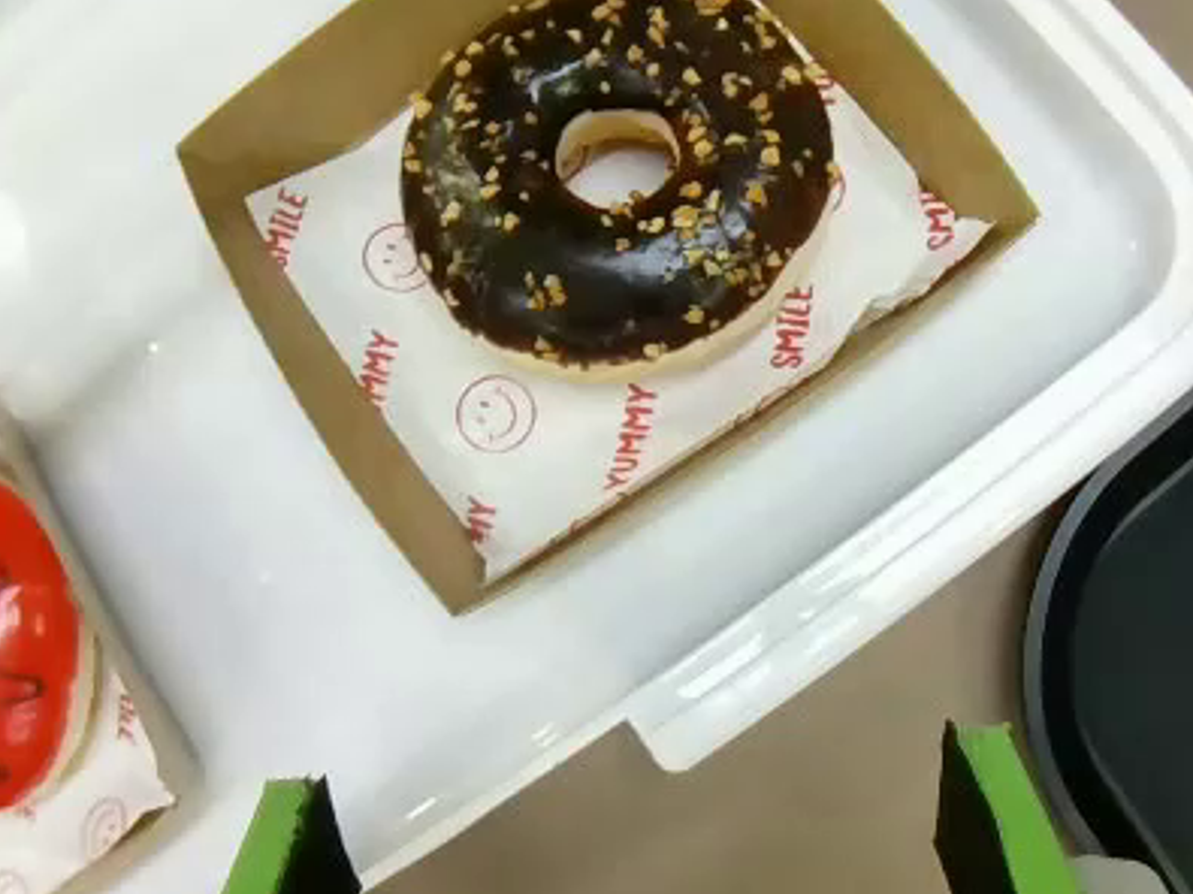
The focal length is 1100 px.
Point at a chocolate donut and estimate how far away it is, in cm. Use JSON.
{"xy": [665, 61], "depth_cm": 21.7}
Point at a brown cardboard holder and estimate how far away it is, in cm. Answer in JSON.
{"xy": [321, 101], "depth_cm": 24.4}
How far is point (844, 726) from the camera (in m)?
0.23
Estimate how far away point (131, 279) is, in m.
0.27
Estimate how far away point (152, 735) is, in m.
0.23
